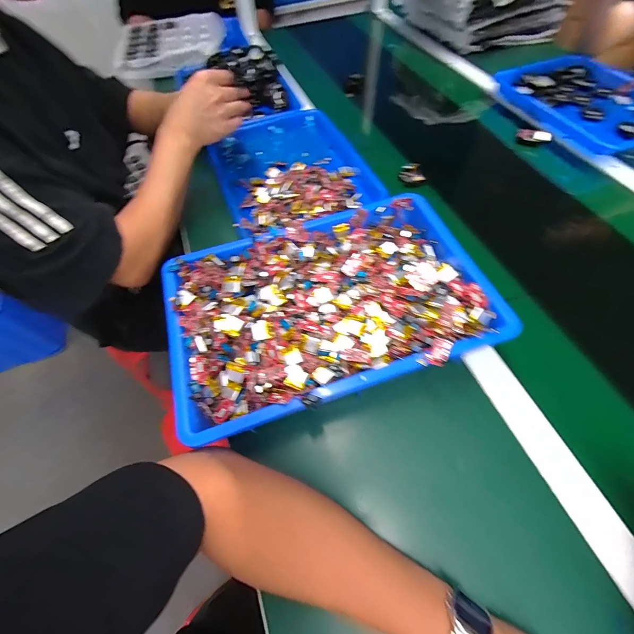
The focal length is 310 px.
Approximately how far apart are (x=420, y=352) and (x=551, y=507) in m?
0.19

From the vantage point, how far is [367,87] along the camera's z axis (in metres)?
1.15

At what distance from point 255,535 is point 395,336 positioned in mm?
228

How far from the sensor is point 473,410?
35.6cm

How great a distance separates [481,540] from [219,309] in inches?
14.76

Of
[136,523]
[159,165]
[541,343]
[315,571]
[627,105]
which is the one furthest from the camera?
[627,105]

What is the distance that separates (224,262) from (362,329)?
0.21 meters

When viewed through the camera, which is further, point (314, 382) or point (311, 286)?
point (311, 286)

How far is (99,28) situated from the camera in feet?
2.12

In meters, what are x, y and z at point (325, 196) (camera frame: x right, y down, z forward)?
(0.013, -0.189, 0.487)

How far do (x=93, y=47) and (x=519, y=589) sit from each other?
107.5cm

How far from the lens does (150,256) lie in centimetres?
48.3

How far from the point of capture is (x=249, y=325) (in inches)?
13.44

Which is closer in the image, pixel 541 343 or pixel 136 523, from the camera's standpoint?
pixel 136 523

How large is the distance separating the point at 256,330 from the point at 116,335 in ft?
1.45

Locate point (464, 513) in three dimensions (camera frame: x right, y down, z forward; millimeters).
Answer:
(160, 212, 335)

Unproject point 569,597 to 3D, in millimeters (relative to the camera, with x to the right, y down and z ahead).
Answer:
(223, 247, 273)

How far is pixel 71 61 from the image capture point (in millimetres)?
568

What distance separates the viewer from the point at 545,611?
0.905ft

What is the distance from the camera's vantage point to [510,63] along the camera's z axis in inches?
32.81

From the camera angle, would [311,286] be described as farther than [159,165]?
No

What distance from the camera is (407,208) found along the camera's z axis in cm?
45.5

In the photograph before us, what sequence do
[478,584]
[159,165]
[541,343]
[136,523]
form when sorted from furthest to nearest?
1. [159,165]
2. [541,343]
3. [478,584]
4. [136,523]
